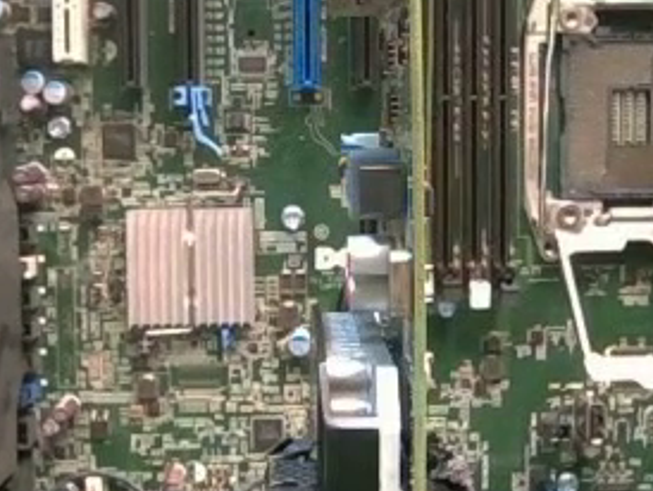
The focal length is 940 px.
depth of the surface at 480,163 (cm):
33
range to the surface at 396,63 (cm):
33
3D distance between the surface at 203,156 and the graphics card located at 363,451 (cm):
22
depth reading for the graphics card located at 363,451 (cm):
12
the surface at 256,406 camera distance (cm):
34
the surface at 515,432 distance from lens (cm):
35
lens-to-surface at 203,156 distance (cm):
33
